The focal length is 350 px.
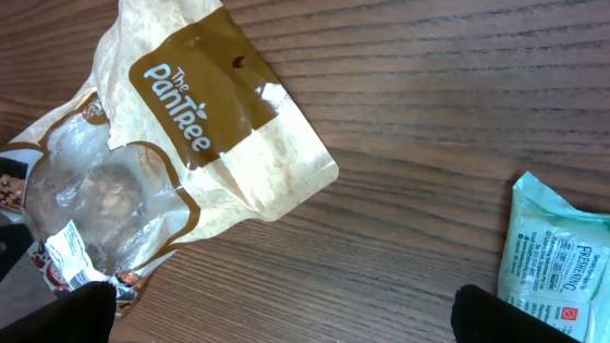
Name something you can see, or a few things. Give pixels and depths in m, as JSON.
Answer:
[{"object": "white sticker", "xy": [69, 249], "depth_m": 0.226}]

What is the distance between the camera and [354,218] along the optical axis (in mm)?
185

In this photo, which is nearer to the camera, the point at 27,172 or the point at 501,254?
the point at 501,254

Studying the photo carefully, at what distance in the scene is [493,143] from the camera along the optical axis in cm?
15.8

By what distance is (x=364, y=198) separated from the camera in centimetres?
18.2

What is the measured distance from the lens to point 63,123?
0.225 meters

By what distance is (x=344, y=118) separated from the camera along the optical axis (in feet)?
0.585

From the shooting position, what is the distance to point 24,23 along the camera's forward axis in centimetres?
24.8

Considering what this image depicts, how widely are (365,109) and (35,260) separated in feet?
0.801

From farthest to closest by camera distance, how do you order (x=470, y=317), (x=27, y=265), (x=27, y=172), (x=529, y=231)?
(x=27, y=265) > (x=27, y=172) > (x=529, y=231) > (x=470, y=317)

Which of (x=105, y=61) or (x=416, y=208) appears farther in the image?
(x=105, y=61)

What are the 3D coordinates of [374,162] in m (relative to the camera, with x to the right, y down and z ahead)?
(0.034, -0.004, 0.177)

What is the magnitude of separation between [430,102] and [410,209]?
0.168ft

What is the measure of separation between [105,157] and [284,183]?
0.383 feet

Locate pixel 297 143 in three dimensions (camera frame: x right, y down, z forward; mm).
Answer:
(-4, -15, 183)

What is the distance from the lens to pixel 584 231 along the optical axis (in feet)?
0.433

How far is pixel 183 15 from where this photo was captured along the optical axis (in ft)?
0.620

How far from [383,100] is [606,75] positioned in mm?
84
